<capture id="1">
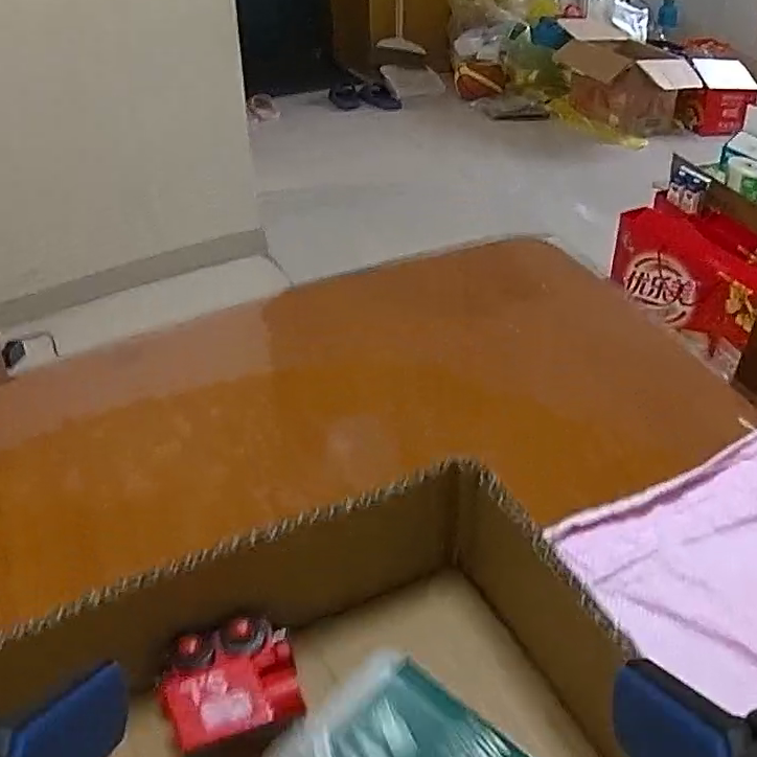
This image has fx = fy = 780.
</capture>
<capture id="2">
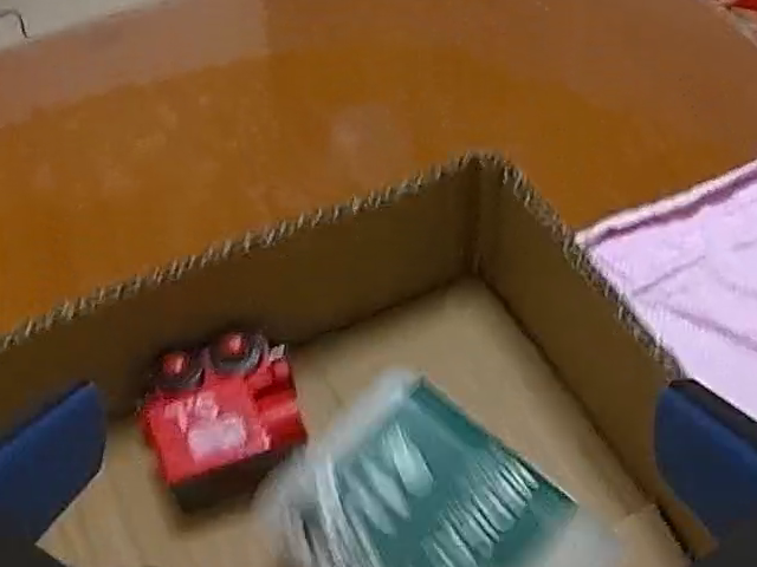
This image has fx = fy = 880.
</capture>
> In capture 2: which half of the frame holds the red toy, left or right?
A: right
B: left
B
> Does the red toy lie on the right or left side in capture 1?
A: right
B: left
B
